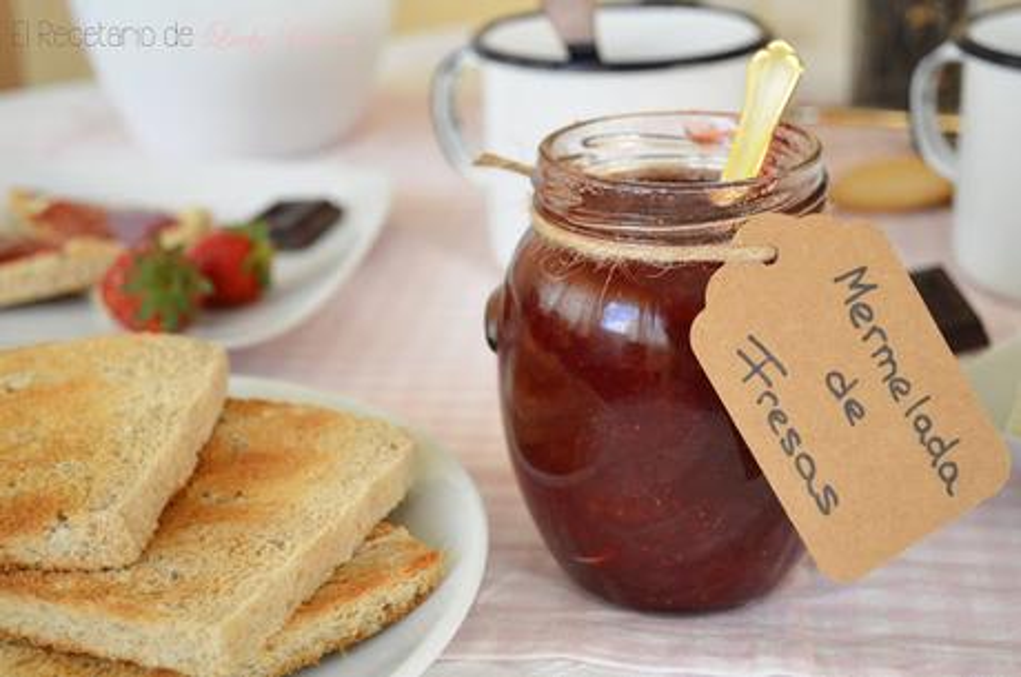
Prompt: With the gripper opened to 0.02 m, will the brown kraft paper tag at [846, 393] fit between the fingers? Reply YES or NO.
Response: NO

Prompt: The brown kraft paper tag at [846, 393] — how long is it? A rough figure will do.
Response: approx. 0.08 m

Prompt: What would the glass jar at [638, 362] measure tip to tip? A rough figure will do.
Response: approx. 0.11 m

